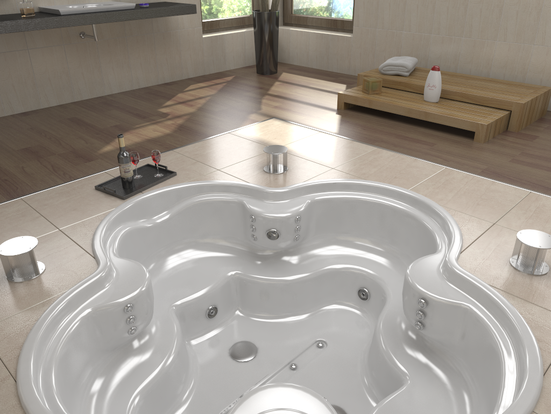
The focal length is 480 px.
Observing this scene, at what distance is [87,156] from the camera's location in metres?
3.17

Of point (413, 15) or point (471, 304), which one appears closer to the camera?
point (471, 304)

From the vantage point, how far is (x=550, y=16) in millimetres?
3756

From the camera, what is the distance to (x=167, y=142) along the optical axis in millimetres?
3405

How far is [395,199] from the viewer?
2657 mm

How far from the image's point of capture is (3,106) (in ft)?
13.0

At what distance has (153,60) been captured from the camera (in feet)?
15.8

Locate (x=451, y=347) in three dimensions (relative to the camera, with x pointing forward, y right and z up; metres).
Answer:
(1.99, 0.73, -0.58)

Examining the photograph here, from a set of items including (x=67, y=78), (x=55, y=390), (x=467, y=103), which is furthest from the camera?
(x=67, y=78)

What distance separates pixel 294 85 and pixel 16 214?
3.10m

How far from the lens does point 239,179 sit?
9.26 ft

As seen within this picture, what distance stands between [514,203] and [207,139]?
2038 mm

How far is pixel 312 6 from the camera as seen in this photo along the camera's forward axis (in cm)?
554

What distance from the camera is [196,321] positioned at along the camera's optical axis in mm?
2519

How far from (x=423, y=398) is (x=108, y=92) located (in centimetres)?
394

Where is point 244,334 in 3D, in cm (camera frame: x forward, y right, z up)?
(258, -17, -69)

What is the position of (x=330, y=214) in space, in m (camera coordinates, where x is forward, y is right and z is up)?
(2.77, 0.32, -0.05)

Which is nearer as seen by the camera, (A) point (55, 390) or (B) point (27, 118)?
(A) point (55, 390)

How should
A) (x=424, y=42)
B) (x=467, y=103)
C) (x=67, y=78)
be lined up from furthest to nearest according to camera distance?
(x=424, y=42), (x=67, y=78), (x=467, y=103)

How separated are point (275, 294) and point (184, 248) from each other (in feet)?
1.98

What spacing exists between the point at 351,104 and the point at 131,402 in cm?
304

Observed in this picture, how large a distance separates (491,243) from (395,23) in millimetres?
3199
